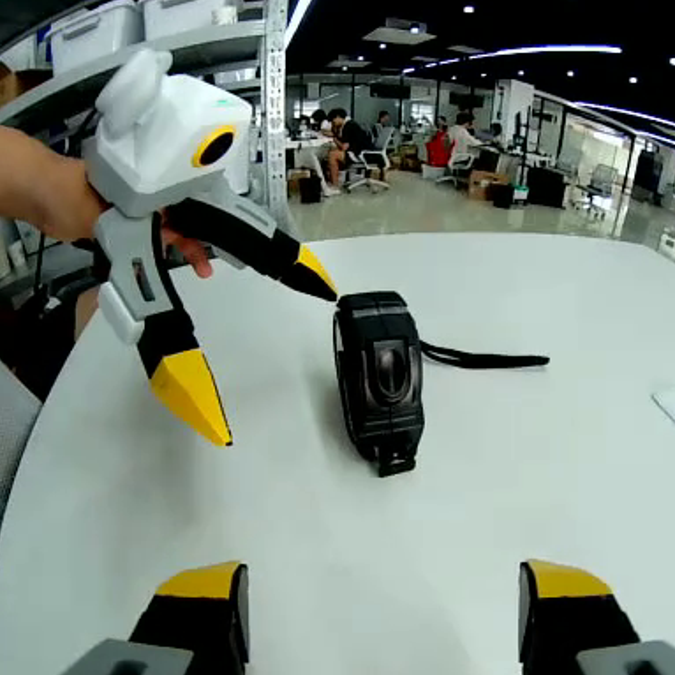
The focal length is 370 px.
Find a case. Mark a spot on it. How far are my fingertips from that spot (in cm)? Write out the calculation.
Where the fingertips would meet: at (398, 560), depth ≈ 12.5 cm
Case: at (381, 381), depth ≈ 20.2 cm
Forward = object depth - fingertip depth = 20.2 - 12.5 = 7.7 cm
Right of the fingertips ≈ -0.7 cm
Down from the fingertips ≈ -6.7 cm
Total distance = sqrt(forward^2 + right^2 + down^2) = sqrt(7.7^2 + (-0.7)^2 + (-6.7)^2) = 10.2 cm
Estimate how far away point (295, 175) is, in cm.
351.8
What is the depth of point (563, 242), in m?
0.639
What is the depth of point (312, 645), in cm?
14.4
